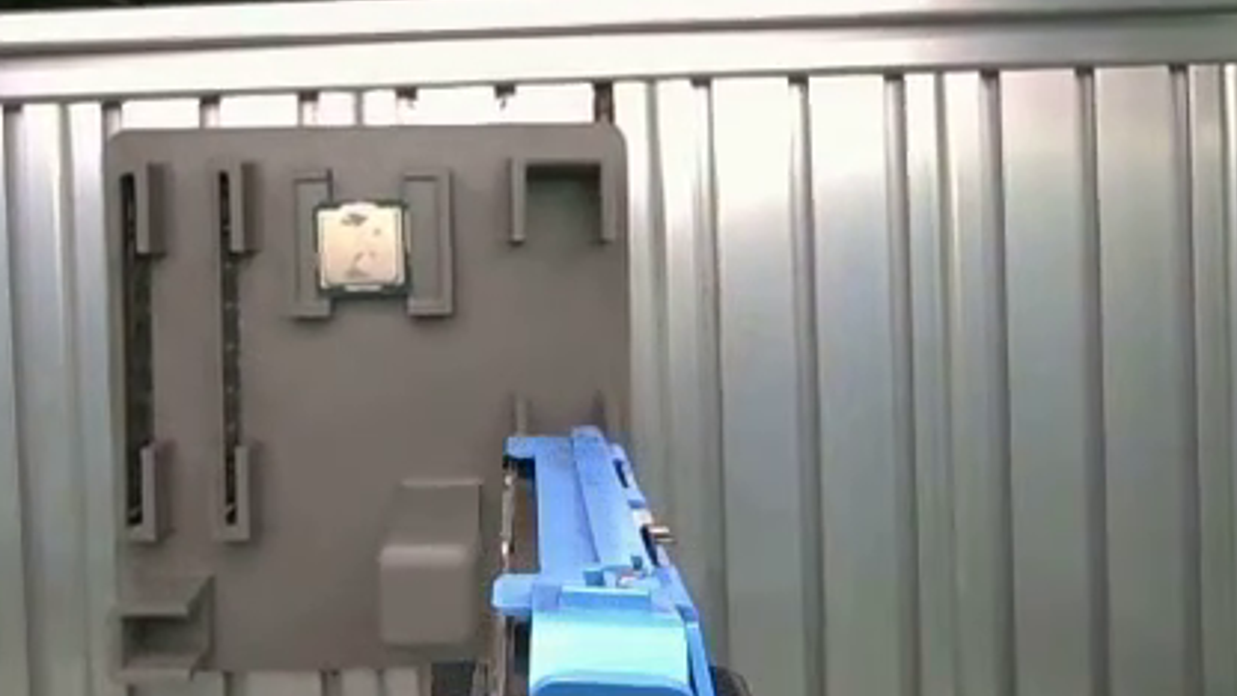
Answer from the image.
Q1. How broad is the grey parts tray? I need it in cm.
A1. approx. 19.9 cm

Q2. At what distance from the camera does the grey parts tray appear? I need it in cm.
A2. approx. 47.1 cm

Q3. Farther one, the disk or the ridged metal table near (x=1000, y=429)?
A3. the ridged metal table

